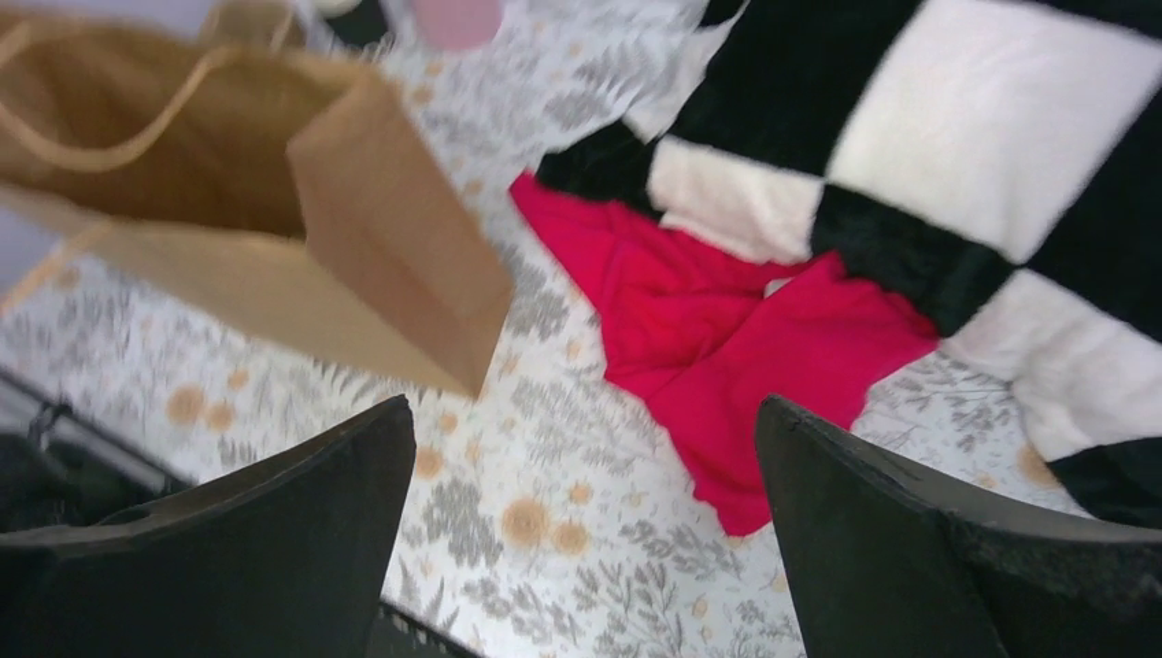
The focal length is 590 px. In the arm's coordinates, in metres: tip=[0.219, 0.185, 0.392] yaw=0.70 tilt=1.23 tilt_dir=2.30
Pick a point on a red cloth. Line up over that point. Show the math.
Red cloth: pixel (711, 346)
Where the gripper would land: (632, 511)
Gap right in the image ~ 0.077 m
Gap up in the image ~ 0.141 m
Image right, in the arm's axes = (cos(yaw), sin(yaw)) = (cos(0.70), sin(0.70)) = (0.765, 0.644)
Image up, in the arm's axes = (-sin(yaw), cos(yaw)) = (-0.644, 0.765)
Move = gap right * image right + gap up * image up = 0.077 * (0.765, 0.644) + 0.141 * (-0.644, 0.765) = (-0.032, 0.157) m
New position = tip + move = (0.219, 0.185) + (-0.032, 0.157) = (0.187, 0.342) m
Length of the move = sqrt((-0.032)**2 + 0.157**2) = 0.160 m
Lined up to begin with (within 0.02 m)? 0.160 >= 0.02, so no
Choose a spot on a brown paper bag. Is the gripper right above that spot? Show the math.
Brown paper bag: pixel (240, 158)
Where the gripper would land: (632, 511)
Gap right in the image ~ -0.238 m
Gap up in the image ~ 0.205 m
Image right, in the arm's axes = (cos(yaw), sin(yaw)) = (cos(0.70), sin(0.70)) = (0.765, 0.644)
Image up, in the arm's axes = (-sin(yaw), cos(yaw)) = (-0.644, 0.765)
Move = gap right * image right + gap up * image up = -0.238 * (0.765, 0.644) + 0.205 * (-0.644, 0.765) = (-0.314, 0.004) m
New position = tip + move = (0.219, 0.185) + (-0.314, 0.004) = (-0.095, 0.189) m
Length of the move = sqrt((-0.314)**2 + 0.004**2) = 0.314 m
Lined up (within 0.02 m)? 0.314 >= 0.02, so no
